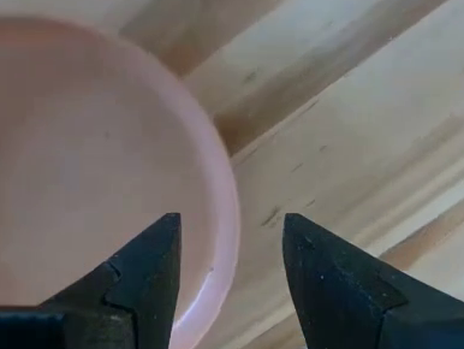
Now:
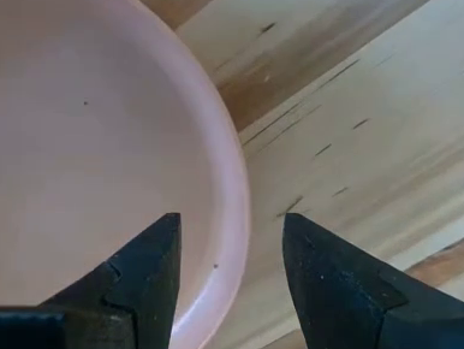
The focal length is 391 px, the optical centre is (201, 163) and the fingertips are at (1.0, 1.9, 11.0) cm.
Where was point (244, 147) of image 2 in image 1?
[234, 169]
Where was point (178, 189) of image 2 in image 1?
[180, 204]
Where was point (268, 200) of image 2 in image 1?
[254, 211]
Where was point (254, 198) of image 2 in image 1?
[243, 209]
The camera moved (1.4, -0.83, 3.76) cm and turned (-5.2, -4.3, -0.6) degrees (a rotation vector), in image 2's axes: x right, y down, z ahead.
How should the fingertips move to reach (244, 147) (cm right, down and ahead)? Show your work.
Match in image 1: (234, 169)
Lens distortion: small
Without the rotation = (234, 169) rotated by (5.2, 4.3, 0.6) degrees = (264, 134)
Shift in x = 264 - 244 = 20 px
Pixels from centre = 264 - 201 = 63 px
Depth = (focal length * move right - pixels from centre * move ahead) / shift = (391 * 1.4 - 63 * 3.76) / 20 = (547.4 - 236.88) / 20 = 310.52 / 20 = 15.5 cm
Right of the camera = (x - centre x) * depth / focal length = (244 - 201) * 15.5 / 391 = 1.7 cm
Down from the camera = (y - centre y) * depth / focal length = (147 - 163) * 15.5 / 391 = -0.6 cm
Offset = (right, down, depth) - fingertips = (1.7, -0.6, 15.5) - (1.0, 1.9, 11.0) = (0.7, -2.5, 4.5) cm
Is that point where the fingertips would close? no
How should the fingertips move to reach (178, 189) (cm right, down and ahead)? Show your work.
Match in image 1: (180, 204)
Lens distortion: small
Without the rotation = (180, 204) rotated by (5.2, 4.3, 0.6) degrees = (209, 168)
Shift in x = 209 - 178 = 31 px
Pixels from centre = 209 - 201 = 8 px
Depth = (focal length * move right - pixels from centre * move ahead) / shift = (391 * 1.4 - 8 * 3.76) / 31 = (547.4 - 30.08) / 31 = 517.32 / 31 = 16.7 cm
Right of the camera = (x - centre x) * depth / focal length = (178 - 201) * 16.7 / 391 = -1.0 cm
Down from the camera = (y - centre y) * depth / focal length = (189 - 163) * 16.7 / 391 = 1.1 cm
Offset = (right, down, depth) - fingertips = (-1.0, 1.1, 16.7) - (1.0, 1.9, 11.0) = (-2.0, -0.8, 5.7) cm
Is that point where the fingertips would close? no
